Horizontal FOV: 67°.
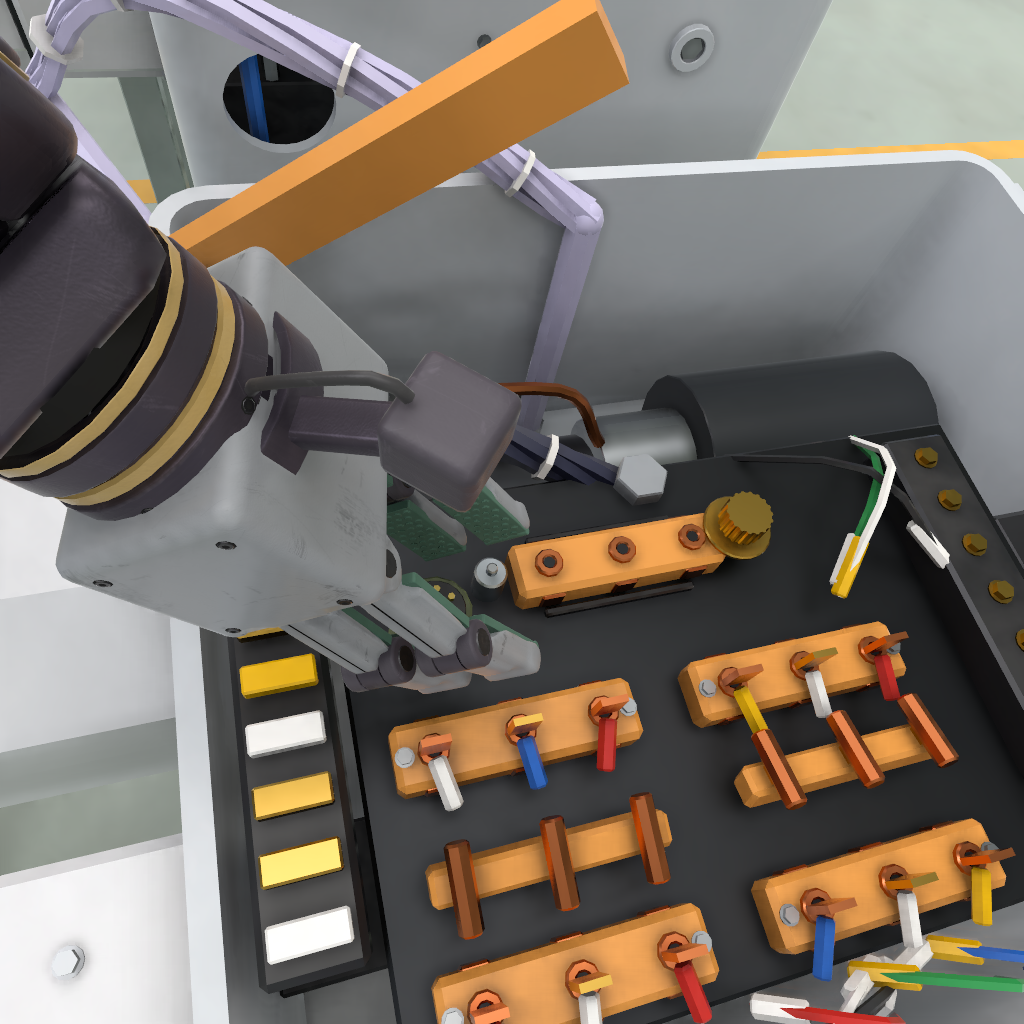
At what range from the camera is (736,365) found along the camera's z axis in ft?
2.562

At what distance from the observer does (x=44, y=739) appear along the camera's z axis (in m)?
0.412

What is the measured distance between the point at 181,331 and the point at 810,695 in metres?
0.315

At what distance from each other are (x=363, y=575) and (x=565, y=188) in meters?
0.388

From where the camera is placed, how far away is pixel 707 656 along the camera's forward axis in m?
0.367

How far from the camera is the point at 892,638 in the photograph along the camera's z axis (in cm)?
35.5

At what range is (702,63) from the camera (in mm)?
734

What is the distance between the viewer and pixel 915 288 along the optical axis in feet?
2.245

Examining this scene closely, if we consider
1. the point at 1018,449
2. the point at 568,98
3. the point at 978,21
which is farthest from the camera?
the point at 978,21

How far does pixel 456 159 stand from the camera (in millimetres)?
358

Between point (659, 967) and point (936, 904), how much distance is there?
12.6 centimetres

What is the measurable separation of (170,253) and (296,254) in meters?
0.260

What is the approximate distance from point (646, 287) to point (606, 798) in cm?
43.5

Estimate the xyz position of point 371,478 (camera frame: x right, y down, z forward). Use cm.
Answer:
(-3.9, -0.9, 21.2)

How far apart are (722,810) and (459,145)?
0.325m

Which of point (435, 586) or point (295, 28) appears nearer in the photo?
point (435, 586)

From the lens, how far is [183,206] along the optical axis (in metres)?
0.459

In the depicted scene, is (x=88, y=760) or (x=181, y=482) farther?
(x=88, y=760)

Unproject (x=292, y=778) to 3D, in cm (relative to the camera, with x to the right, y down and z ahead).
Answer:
(-8.7, 10.6, 30.6)

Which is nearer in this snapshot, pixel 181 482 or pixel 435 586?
pixel 181 482

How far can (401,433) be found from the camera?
0.157 metres

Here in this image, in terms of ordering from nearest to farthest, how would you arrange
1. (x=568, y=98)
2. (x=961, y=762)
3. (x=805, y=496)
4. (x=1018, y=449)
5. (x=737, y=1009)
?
1. (x=568, y=98)
2. (x=961, y=762)
3. (x=805, y=496)
4. (x=737, y=1009)
5. (x=1018, y=449)

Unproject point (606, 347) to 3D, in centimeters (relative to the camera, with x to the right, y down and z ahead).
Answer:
(8.6, -14.9, 69.9)
